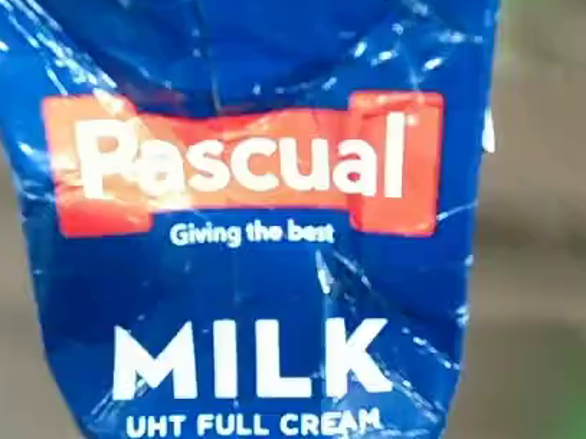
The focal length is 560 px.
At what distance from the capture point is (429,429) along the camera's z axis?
0.085m

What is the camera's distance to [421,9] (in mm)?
70

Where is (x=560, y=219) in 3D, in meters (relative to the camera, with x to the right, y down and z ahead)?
(0.381, 0.000, 0.781)

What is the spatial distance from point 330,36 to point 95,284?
0.045 m

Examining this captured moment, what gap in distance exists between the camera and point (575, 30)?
1.014 m

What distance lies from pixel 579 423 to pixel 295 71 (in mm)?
702

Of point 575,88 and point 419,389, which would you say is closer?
point 419,389

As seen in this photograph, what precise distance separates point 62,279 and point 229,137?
30mm

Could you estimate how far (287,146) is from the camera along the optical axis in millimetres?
73

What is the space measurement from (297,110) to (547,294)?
2.389 feet

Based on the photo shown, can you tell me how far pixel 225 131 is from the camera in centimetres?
7.3

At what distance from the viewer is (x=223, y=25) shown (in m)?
0.069

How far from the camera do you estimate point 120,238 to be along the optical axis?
7.5 centimetres

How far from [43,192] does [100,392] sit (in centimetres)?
2.9

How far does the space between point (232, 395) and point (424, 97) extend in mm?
48

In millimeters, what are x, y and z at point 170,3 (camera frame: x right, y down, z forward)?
(-14, -25, 68)

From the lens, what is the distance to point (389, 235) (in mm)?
76

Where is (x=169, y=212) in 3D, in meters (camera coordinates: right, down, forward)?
(-0.016, -0.001, 0.074)

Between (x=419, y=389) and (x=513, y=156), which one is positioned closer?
(x=419, y=389)

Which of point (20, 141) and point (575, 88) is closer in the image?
point (20, 141)

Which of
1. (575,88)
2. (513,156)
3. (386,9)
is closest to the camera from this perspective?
(386,9)

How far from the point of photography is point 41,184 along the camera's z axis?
7.4 centimetres

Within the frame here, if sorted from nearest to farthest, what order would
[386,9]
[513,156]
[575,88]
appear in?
[386,9]
[513,156]
[575,88]
